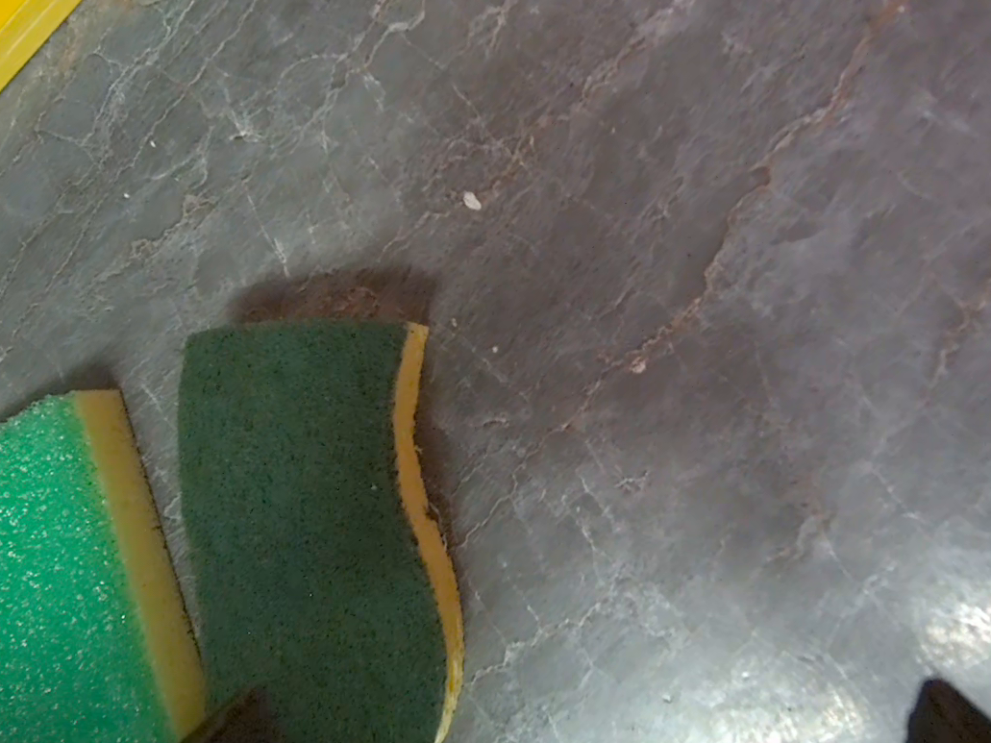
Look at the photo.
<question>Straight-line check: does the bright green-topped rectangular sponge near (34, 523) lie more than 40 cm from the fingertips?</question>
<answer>no</answer>
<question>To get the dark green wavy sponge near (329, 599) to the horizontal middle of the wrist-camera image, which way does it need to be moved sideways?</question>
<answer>right</answer>
